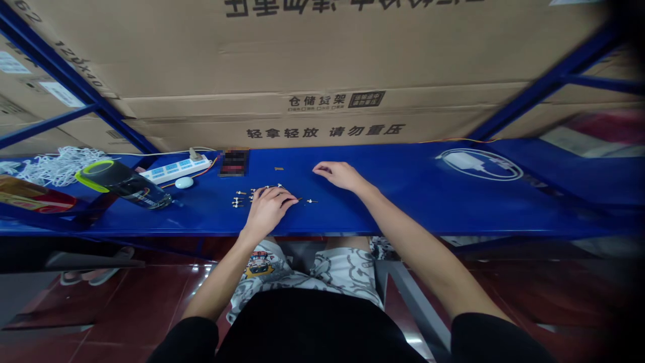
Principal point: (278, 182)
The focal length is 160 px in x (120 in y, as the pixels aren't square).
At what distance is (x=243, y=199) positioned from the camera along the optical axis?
1.374 ft

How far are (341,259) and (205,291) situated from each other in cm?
37.9

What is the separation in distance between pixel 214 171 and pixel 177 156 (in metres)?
0.229

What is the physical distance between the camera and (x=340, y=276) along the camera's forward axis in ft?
1.498

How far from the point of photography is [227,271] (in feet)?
1.001

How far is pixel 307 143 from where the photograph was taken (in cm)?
56.0

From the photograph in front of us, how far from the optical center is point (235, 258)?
0.310 m

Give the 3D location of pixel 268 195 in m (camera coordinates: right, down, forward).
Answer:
(-0.023, 0.038, 0.354)

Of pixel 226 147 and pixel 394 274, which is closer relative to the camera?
pixel 394 274

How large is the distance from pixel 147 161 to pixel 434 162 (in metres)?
1.106

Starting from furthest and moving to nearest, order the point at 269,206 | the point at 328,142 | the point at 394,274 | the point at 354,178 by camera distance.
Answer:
the point at 328,142 → the point at 394,274 → the point at 354,178 → the point at 269,206

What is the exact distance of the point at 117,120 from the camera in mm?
472

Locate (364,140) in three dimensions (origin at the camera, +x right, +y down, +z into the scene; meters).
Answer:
(0.298, -0.191, 0.550)

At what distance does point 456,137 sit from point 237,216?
2.620 feet

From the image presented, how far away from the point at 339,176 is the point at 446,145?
51.0 centimetres

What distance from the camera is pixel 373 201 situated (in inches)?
13.05

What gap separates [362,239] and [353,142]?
460mm

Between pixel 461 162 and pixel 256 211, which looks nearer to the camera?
pixel 256 211

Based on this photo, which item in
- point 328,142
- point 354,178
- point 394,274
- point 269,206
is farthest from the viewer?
point 328,142

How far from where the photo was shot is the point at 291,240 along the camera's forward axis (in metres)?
0.649

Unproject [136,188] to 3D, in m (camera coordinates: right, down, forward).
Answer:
(-0.331, 0.020, 0.372)

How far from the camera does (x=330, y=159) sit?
60.3 centimetres
